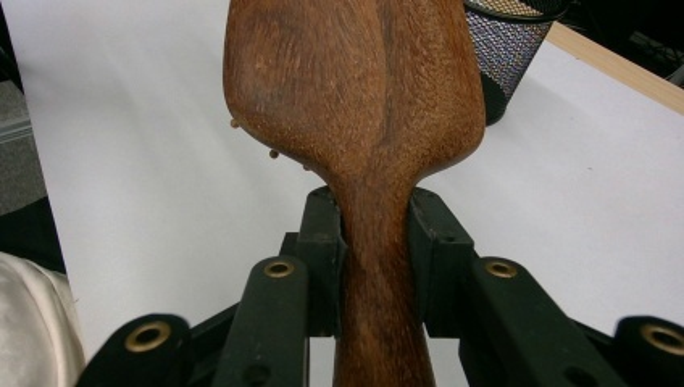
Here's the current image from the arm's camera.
viewer distance to point x=163, y=299: 0.198 meters.
estimated 3D distance, point x=404, y=265 to point x=163, y=299: 0.167 meters.
point x=307, y=63 camera range: 0.099 meters.
